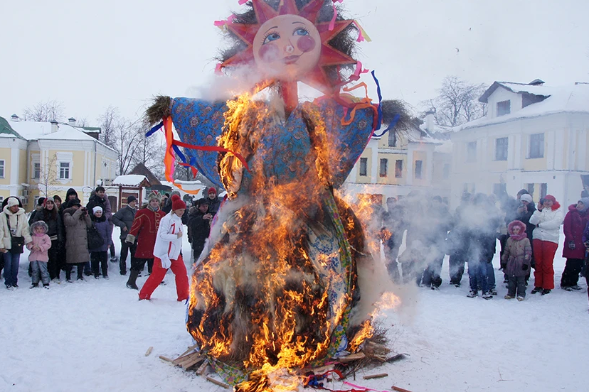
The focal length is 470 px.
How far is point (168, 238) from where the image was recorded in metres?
7.02

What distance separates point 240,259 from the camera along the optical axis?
3.88 metres

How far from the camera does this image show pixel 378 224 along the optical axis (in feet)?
16.9

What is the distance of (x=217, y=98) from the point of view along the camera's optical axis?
4028 mm

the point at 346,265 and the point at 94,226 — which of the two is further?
the point at 94,226

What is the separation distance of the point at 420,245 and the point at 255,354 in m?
4.97

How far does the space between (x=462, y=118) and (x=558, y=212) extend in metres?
3.72

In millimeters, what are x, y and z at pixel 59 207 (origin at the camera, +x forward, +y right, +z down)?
(8796, -4412, 220)

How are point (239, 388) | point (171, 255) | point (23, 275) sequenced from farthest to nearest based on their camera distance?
1. point (23, 275)
2. point (171, 255)
3. point (239, 388)

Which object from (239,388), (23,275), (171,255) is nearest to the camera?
(239,388)

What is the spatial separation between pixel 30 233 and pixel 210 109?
5786mm

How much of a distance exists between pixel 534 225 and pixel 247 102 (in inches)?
250

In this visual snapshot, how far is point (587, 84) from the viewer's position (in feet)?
27.3

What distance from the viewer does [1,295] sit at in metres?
7.29

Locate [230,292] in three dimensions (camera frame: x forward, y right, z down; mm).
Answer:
(3895, -532, 795)

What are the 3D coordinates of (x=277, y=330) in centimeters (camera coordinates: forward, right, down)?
(383, -14, 109)

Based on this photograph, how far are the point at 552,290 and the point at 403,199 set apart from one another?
3.01m

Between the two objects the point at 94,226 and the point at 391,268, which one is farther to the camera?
the point at 94,226

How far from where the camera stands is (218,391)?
3860mm

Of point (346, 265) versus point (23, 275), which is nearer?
point (346, 265)

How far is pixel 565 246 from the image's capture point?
314 inches

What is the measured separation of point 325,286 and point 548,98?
4.67 m

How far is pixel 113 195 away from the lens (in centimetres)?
2953
